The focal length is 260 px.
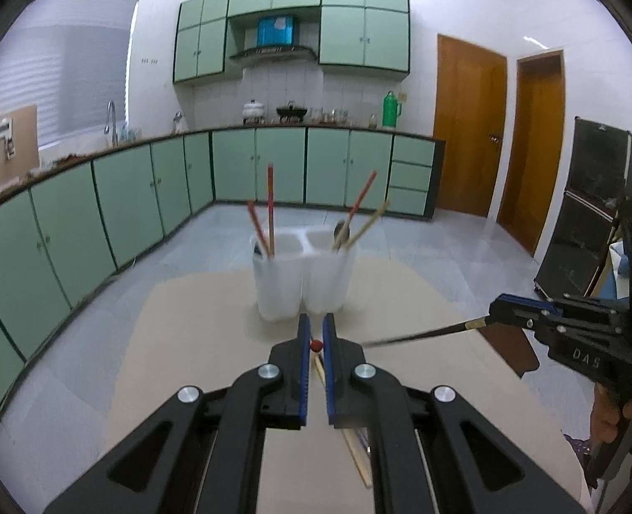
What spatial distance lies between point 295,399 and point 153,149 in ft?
6.147

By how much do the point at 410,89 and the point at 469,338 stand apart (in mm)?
2615

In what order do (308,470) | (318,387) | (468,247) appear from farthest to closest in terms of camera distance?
1. (468,247)
2. (318,387)
3. (308,470)

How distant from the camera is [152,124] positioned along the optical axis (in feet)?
6.076

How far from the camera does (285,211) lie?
2272 mm

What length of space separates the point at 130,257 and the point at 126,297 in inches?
13.92

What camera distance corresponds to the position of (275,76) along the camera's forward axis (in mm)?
2209

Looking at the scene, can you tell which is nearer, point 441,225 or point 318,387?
point 318,387

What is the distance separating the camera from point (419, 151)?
6.277 ft

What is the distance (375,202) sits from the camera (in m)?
2.217

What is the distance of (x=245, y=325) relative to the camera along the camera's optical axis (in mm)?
376

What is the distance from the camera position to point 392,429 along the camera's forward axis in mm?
54

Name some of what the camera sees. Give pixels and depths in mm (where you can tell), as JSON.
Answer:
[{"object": "brown stool", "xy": [515, 350], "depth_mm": 621}, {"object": "black cabinet", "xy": [586, 220]}, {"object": "white two-compartment holder", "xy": [281, 287], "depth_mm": 354}, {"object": "beige table", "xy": [189, 341], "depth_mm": 334}, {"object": "dark chopstick", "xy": [419, 335]}, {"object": "spoon", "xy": [340, 232], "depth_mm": 387}]

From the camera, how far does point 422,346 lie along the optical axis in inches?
13.62

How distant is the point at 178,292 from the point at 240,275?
12.7 cm

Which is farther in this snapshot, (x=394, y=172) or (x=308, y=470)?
(x=394, y=172)

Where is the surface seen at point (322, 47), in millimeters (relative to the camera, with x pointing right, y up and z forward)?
(55, 1791, 1663)

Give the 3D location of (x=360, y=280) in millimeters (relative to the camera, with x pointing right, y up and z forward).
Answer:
(87, -45, 496)
